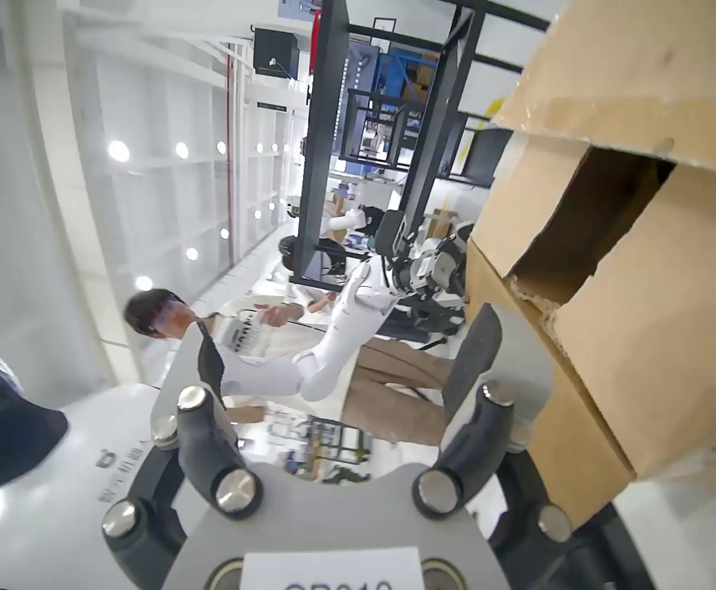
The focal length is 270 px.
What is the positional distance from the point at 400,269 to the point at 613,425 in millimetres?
362

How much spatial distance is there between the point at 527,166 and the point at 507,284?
11.8 cm

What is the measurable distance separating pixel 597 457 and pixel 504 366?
14.5 cm

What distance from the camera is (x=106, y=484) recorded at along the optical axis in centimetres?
27.0

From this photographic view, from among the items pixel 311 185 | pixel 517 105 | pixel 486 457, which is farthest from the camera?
pixel 311 185

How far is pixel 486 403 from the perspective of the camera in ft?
0.230

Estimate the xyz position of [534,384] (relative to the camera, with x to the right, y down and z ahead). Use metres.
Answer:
(0.051, 0.025, 0.073)

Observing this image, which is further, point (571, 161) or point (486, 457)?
point (571, 161)

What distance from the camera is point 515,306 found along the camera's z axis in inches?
9.45

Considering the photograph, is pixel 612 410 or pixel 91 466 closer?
pixel 612 410

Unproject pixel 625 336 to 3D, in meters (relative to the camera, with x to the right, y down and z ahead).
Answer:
(0.156, 0.023, 0.143)

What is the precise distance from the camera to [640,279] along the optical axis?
142 millimetres

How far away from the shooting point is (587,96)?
0.176 meters

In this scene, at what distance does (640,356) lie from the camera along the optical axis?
0.131 metres

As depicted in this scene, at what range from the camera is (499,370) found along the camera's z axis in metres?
0.074

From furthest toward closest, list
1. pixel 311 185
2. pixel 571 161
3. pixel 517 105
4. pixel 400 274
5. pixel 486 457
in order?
pixel 311 185 > pixel 400 274 > pixel 517 105 > pixel 571 161 > pixel 486 457

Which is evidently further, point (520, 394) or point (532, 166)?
point (532, 166)

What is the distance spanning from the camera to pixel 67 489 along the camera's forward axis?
0.832 ft

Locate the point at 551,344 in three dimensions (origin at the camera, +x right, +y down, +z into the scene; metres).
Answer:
(0.151, 0.038, 0.197)

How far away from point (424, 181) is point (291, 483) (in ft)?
2.462

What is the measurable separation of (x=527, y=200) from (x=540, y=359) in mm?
229

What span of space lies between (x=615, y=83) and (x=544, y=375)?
215 millimetres

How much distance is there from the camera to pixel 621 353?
0.143 m
